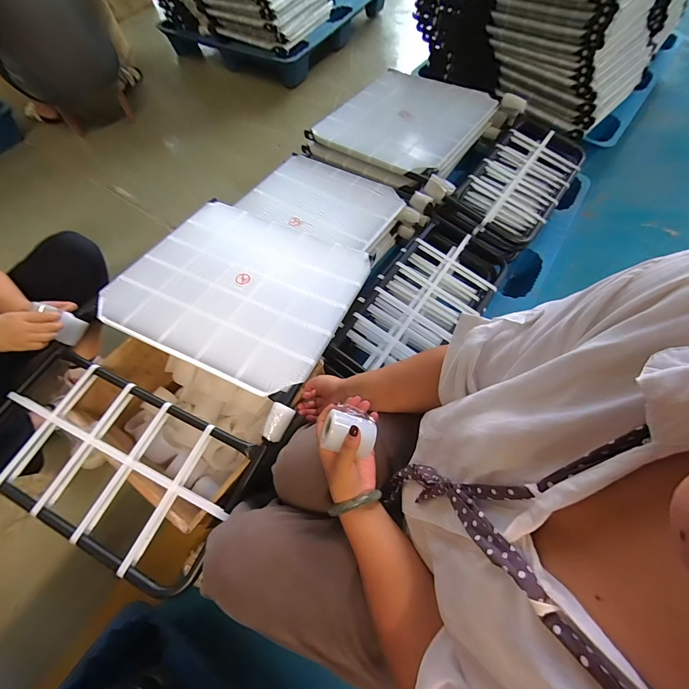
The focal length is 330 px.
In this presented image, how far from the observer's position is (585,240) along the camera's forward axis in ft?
4.39

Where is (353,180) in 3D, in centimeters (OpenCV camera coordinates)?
(2.9, -52.6, 106.1)

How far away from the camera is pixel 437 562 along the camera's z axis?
344 mm

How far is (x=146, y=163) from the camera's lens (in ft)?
5.20

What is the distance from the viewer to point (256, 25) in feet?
5.54

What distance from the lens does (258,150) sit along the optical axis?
1655mm

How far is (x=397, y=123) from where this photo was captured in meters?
1.13

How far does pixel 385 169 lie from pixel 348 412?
0.86 m

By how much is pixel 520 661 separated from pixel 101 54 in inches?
94.53

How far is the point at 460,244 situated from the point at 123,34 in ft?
7.43

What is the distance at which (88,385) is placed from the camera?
0.71m

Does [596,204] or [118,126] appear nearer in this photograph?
[596,204]

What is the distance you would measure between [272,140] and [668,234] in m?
1.81

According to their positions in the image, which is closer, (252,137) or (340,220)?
(340,220)

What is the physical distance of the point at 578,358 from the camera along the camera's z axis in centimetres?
24.3

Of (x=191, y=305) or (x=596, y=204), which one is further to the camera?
(x=596, y=204)

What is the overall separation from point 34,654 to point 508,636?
103.3 centimetres

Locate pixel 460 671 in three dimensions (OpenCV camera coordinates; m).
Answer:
(0.101, 0.285, 0.290)

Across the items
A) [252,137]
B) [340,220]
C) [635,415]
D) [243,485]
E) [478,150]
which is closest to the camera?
[635,415]

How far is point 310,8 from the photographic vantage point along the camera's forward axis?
1818mm

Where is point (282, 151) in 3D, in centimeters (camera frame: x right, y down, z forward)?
(-32.0, -99.4, 171.2)

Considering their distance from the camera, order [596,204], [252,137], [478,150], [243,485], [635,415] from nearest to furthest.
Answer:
[635,415] < [243,485] < [478,150] < [596,204] < [252,137]

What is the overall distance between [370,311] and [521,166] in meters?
0.74
